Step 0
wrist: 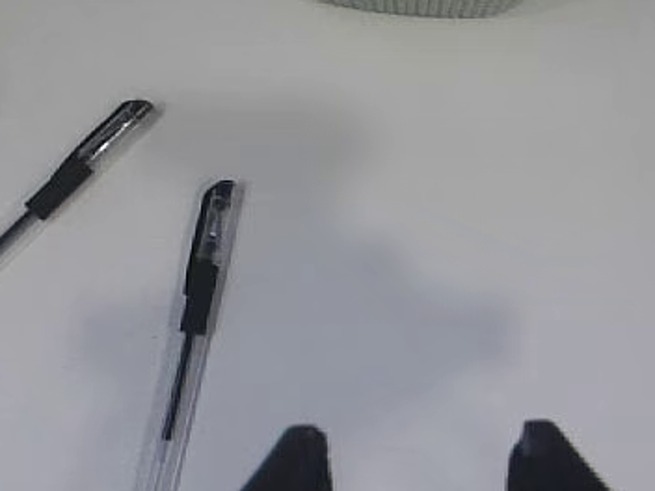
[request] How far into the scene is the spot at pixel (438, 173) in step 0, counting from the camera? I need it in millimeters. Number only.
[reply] 401
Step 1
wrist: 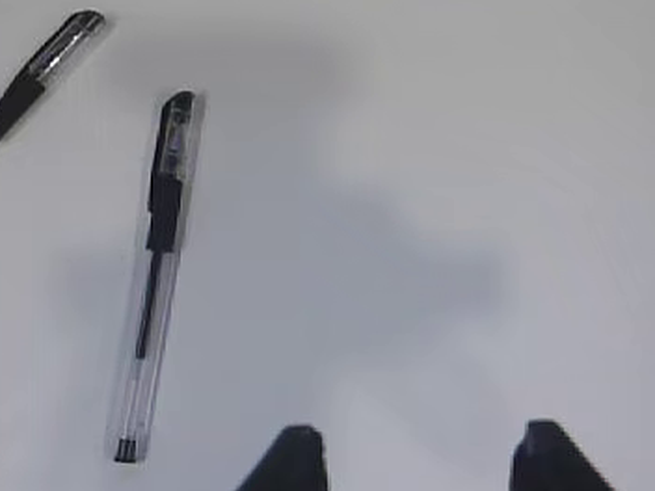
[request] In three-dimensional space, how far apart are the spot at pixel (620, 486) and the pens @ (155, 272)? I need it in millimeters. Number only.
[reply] 200
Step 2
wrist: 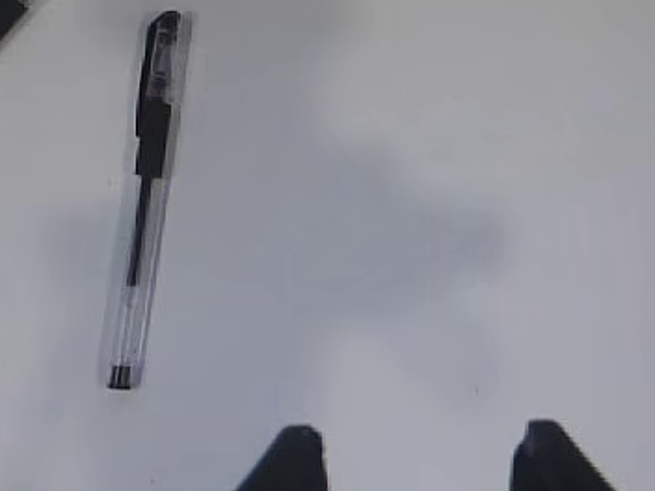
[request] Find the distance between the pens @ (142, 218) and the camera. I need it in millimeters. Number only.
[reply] 366
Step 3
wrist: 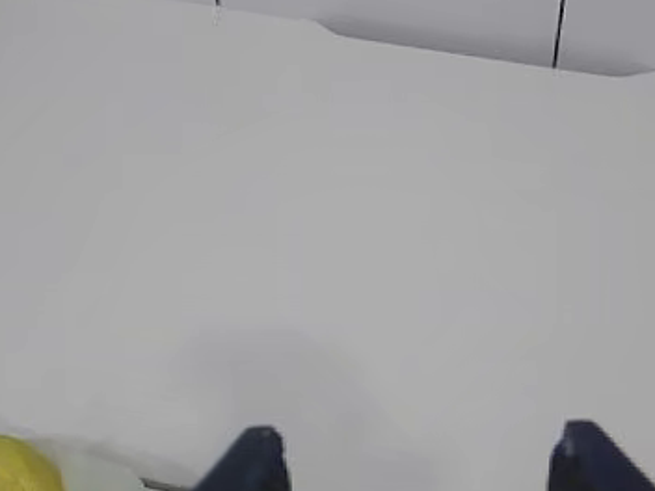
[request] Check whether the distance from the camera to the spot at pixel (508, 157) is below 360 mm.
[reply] No
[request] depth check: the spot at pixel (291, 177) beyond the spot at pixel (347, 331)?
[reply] Yes
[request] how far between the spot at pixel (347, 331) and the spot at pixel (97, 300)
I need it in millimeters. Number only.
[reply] 215
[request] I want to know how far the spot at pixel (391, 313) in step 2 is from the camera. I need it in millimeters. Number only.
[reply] 354
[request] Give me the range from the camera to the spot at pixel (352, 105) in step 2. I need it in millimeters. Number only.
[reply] 371
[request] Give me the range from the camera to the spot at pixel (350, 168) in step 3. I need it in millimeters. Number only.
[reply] 887
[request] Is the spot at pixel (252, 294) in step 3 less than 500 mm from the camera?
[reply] No
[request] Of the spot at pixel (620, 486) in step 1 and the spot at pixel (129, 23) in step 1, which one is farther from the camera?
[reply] spot at pixel (129, 23) in step 1
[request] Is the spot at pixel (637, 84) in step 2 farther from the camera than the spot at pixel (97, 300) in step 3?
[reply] No
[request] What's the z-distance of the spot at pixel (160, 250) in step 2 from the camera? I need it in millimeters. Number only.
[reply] 365
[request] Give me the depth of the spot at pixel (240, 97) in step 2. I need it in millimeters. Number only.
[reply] 375
